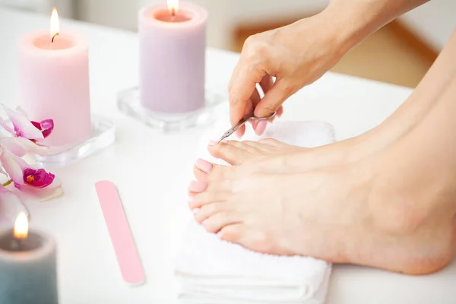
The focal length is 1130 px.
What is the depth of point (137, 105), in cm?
121.6
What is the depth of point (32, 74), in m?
1.088
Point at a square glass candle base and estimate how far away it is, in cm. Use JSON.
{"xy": [169, 118], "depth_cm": 118.5}
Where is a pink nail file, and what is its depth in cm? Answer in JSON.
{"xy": [120, 233], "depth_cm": 101.0}
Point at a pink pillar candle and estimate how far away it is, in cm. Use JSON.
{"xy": [55, 83], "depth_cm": 108.8}
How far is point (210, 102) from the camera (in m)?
1.229
